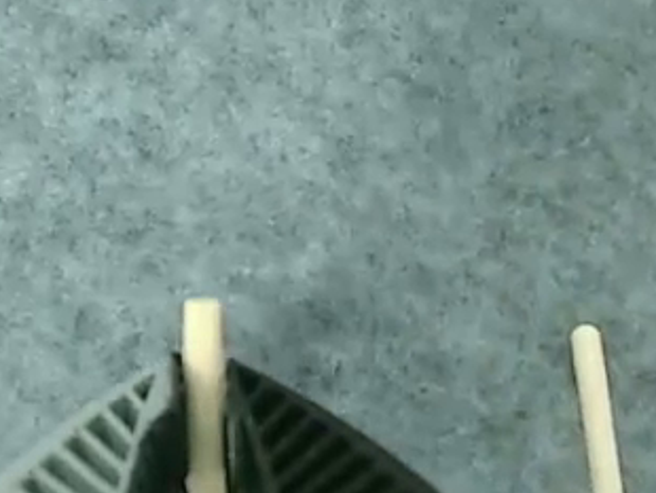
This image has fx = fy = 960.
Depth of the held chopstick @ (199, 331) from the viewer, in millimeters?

139 mm

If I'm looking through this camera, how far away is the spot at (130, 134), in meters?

0.19 m

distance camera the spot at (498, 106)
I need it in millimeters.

210 mm

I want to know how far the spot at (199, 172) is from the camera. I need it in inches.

8 in

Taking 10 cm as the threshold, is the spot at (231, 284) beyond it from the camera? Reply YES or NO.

YES

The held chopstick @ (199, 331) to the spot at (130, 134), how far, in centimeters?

6 cm

